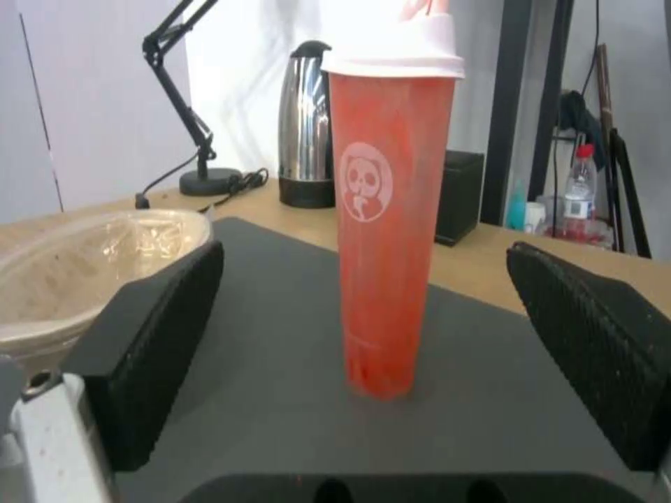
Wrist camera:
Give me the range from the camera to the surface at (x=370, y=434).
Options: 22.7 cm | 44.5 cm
22.7 cm

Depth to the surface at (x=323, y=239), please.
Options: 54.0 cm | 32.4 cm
54.0 cm

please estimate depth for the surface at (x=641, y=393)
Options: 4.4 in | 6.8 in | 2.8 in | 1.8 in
2.8 in

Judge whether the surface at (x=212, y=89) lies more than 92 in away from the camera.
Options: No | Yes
No

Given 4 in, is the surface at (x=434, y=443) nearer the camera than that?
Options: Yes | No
No

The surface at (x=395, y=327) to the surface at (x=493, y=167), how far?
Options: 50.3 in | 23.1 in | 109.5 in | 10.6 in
23.1 in

